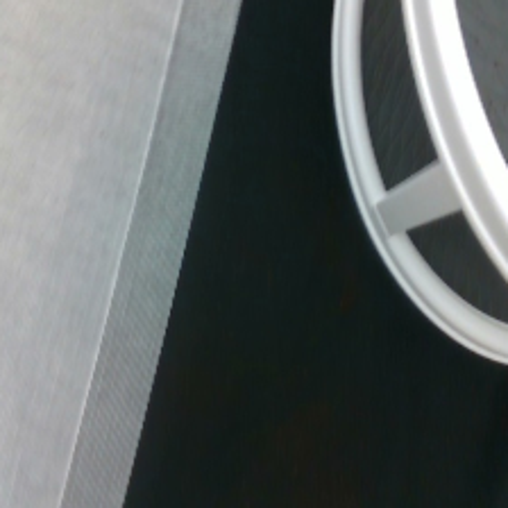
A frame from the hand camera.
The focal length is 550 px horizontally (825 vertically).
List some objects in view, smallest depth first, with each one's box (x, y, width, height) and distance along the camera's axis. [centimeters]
white plastic ring: [333, 0, 175, 363], 24.9 cm
gray fabric mat: [0, 0, 238, 508], 41.7 cm

